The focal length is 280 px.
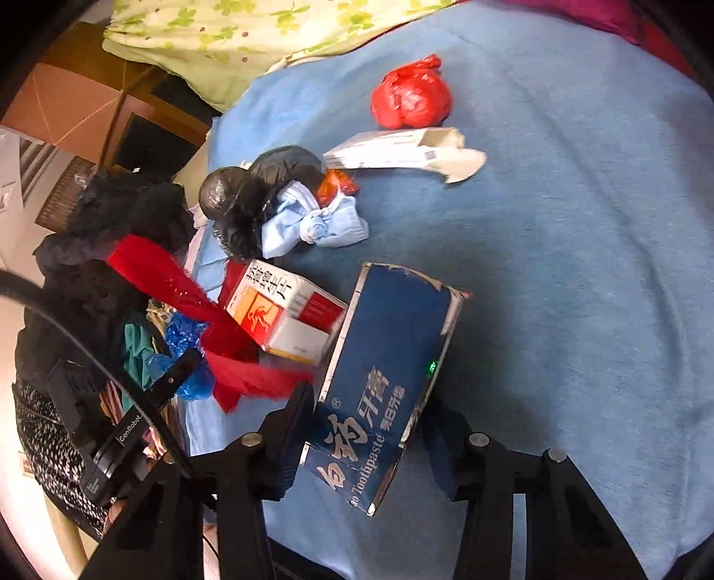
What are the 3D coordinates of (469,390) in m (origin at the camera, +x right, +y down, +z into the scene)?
(0.049, 0.035, 0.114)

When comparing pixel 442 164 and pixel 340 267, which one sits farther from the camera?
pixel 340 267

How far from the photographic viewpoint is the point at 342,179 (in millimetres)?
180

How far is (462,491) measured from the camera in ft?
0.204

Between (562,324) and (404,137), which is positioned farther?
(404,137)

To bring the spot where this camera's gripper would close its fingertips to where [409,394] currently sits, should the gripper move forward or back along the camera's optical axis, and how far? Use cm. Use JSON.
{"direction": "back", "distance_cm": 3.8}

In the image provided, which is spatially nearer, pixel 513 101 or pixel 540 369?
pixel 540 369

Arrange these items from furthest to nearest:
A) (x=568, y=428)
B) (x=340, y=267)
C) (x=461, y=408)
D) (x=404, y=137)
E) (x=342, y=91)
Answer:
(x=342, y=91)
(x=340, y=267)
(x=404, y=137)
(x=461, y=408)
(x=568, y=428)

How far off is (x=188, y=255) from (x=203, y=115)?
56.6 cm

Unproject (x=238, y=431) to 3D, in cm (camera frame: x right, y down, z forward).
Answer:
(-11.4, 10.9, 21.8)

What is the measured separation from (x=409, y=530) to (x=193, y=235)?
66.6 cm

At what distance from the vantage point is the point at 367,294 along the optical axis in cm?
10.5

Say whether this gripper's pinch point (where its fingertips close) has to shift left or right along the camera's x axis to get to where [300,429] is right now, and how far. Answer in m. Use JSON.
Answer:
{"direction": "left", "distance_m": 0.023}

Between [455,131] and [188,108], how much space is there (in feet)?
3.130

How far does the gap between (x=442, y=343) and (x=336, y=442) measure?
2.29 inches

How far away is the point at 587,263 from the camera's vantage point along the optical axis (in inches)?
3.56

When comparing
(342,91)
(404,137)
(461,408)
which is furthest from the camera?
(342,91)

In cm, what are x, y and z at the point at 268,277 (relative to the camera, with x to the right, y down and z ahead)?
(-5.6, -2.2, 15.9)

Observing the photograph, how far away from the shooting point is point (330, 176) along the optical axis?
0.181m

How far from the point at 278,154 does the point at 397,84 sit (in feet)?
0.317

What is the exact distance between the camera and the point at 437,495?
10.7 centimetres

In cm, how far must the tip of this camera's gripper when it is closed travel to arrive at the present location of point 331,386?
2.6

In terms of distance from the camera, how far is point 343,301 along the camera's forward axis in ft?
0.575

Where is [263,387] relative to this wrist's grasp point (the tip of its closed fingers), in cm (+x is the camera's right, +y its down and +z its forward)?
(-6.5, 1.2, 3.6)

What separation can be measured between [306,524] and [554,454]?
17.0 centimetres

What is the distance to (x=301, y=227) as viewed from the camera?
177mm

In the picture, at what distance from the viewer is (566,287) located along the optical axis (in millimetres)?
96
